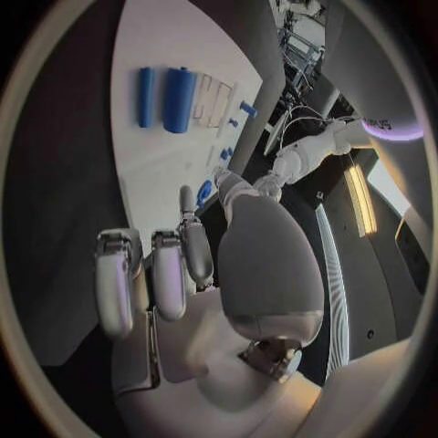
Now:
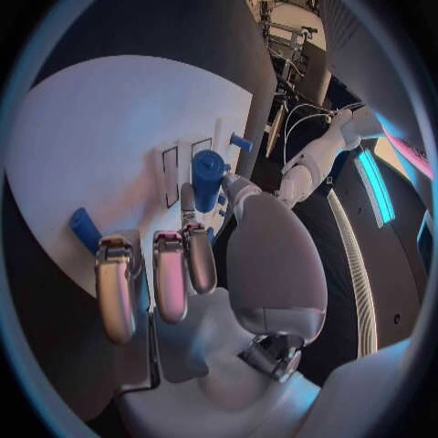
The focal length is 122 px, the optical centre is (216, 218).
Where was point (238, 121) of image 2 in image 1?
[248, 94]
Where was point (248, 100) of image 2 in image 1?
[258, 83]
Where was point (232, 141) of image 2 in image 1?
[241, 106]
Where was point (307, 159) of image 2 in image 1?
[300, 149]
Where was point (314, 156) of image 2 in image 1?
[306, 149]
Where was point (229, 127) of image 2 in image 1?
[241, 95]
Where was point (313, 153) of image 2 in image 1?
[306, 146]
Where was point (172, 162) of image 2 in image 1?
[205, 86]
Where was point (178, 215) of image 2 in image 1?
[192, 138]
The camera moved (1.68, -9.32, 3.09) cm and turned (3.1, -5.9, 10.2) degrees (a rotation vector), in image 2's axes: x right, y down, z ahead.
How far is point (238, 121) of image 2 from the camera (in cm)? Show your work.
Same point in image 1: (248, 94)
Lens distortion: too large to triangulate
Depth ≈ 23.3 cm
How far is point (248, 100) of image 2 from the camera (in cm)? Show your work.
Same point in image 1: (258, 83)
Lens distortion: too large to triangulate
Depth ≈ 23.4 cm
